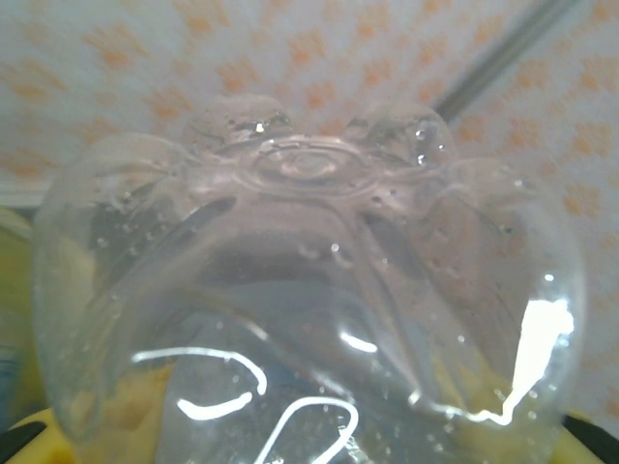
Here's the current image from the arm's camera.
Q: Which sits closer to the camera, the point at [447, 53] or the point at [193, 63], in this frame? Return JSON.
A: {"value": "point at [193, 63]"}
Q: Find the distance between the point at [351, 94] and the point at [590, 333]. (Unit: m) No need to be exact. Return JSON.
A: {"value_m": 0.52}
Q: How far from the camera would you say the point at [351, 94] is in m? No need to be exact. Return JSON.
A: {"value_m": 0.60}
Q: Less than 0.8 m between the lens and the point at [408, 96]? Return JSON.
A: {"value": true}
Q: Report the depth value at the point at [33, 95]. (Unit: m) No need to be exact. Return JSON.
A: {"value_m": 0.40}
